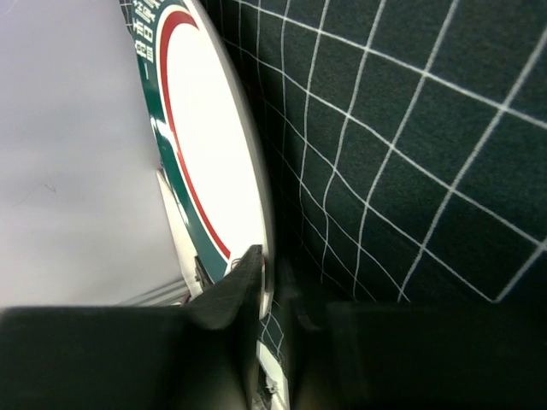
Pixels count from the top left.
**Range to pixel column 387, row 122? Tell me briefly.**
It's about 3.1 in away.

**please estimate depth for pixel column 72, row 263
Tell me briefly.**
Its depth is about 23.3 in.

**Pixel column 445, row 191 or pixel column 446, row 380, which one's closer? Tell me briefly.**
The nearer one is pixel column 446, row 380.

**Please tell me the depth of pixel column 480, row 229 as seen from the camera. Tell me briefly.**
Close to 2.5 in.

**pixel column 461, row 104 or pixel column 102, row 155 nearer to camera
Tell me briefly.**
Pixel column 461, row 104 is in front.

**Measure how far pixel column 102, row 155 and pixel column 461, row 104 are from each other. Tell me briefly.**
Looks like 21.0 in.

**Checking: how far is pixel column 480, row 229 from pixel column 72, row 263? Tell me briefly.**
Roughly 26.1 in.

